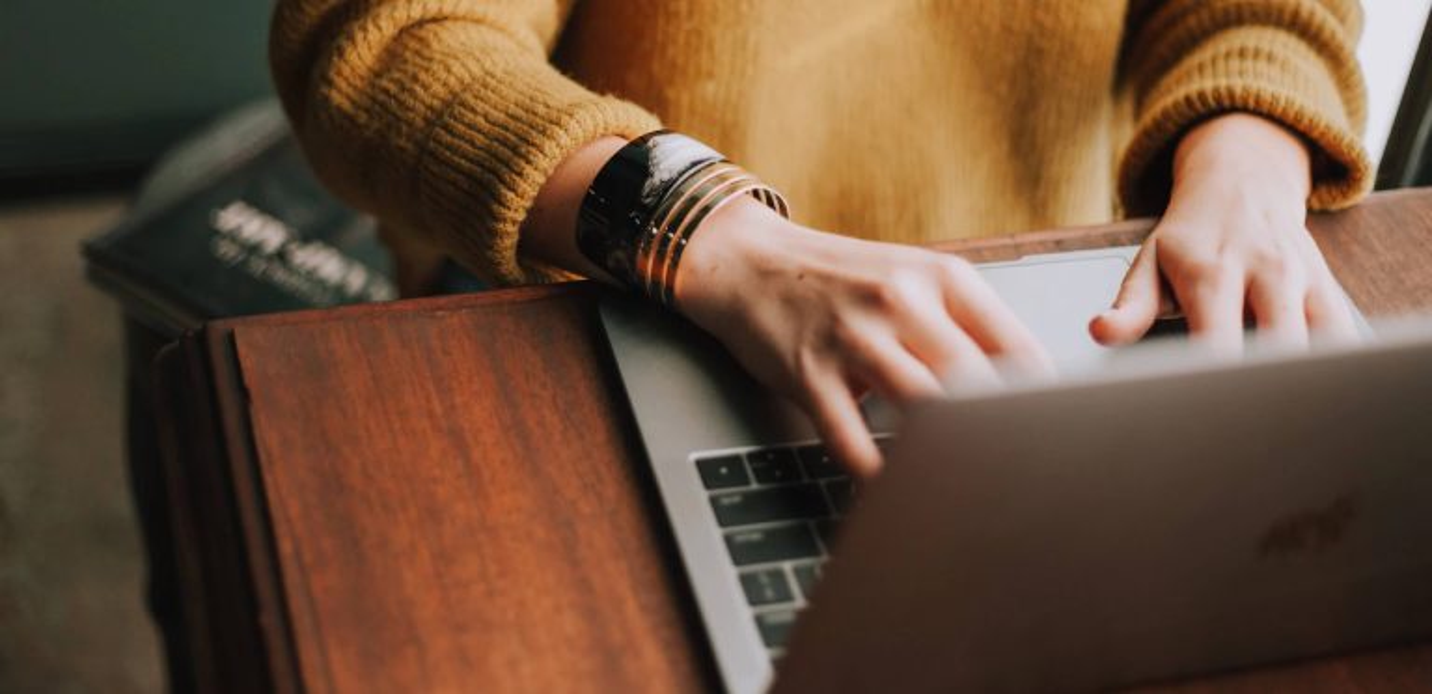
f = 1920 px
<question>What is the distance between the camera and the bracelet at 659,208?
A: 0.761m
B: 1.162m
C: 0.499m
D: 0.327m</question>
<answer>A</answer>
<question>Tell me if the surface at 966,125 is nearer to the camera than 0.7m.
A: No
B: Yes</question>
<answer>A</answer>
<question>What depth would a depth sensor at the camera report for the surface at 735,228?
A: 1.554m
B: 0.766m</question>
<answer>B</answer>
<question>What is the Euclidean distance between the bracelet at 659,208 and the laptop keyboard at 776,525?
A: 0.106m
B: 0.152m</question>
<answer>B</answer>
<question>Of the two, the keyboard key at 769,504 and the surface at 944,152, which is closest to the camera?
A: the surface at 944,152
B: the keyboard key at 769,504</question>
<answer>B</answer>
